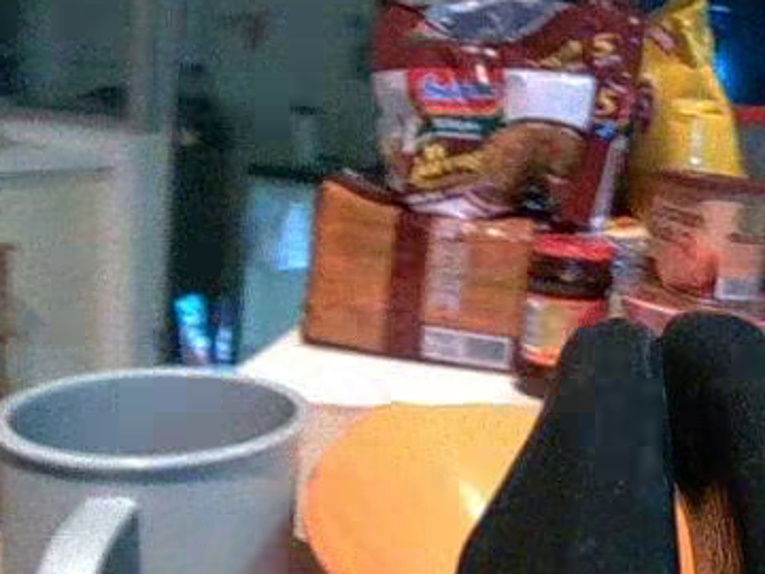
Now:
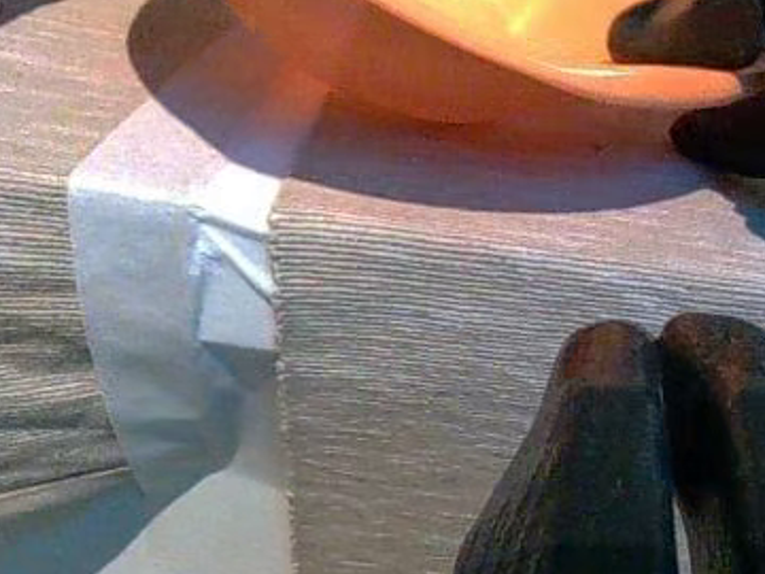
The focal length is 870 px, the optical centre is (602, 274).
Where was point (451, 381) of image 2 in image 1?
out of view
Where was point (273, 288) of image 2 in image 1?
out of view
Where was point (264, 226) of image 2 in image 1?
out of view
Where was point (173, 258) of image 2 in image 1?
out of view
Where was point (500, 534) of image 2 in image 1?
on the gripper
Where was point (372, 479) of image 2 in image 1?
out of view
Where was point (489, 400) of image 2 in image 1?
out of view
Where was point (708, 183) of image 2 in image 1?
out of view
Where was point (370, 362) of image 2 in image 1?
out of view
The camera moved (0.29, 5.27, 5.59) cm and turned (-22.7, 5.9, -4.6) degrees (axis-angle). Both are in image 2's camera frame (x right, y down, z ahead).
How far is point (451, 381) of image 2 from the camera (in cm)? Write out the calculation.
In image 1: out of view, so can't triangulate
Estimated depth: about 20.6 cm
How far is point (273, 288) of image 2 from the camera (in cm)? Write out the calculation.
In image 1: out of view, so can't triangulate
Estimated depth: about 18.5 cm
